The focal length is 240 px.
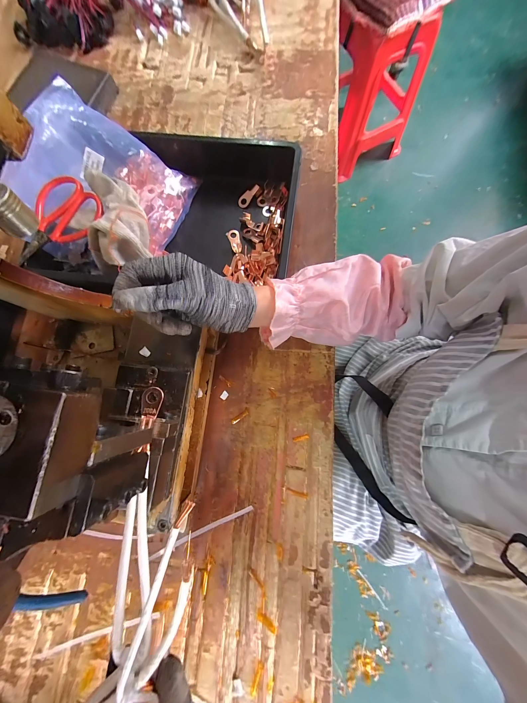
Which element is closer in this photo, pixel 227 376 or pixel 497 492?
pixel 497 492

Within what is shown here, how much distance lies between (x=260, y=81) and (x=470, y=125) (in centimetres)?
123.8

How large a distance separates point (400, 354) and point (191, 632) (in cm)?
52.7

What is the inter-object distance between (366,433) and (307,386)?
15.9 centimetres

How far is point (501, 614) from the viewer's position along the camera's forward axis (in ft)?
0.615

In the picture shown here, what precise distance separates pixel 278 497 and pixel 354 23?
1223mm

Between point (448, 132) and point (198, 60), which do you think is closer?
point (198, 60)

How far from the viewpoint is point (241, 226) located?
406 millimetres

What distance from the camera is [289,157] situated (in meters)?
0.368

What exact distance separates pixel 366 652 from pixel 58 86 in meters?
1.614

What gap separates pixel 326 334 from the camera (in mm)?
331

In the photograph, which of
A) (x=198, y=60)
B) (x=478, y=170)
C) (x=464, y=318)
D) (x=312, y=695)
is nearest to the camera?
(x=464, y=318)

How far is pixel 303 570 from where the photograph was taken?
0.312 metres

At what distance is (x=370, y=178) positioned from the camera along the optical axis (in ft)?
3.522

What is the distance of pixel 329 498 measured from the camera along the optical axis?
1.075 feet

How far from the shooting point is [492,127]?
1.070 m

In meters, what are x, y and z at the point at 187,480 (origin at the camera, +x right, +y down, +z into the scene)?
(-0.101, 0.171, 0.325)

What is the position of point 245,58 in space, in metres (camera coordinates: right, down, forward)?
(-0.034, -0.546, 0.457)

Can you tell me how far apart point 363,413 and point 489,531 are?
25.6 centimetres

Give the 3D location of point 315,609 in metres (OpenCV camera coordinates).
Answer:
(0.064, 0.318, 0.301)

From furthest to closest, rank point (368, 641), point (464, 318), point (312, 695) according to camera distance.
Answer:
1. point (368, 641)
2. point (312, 695)
3. point (464, 318)

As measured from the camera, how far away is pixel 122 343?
1.175 feet
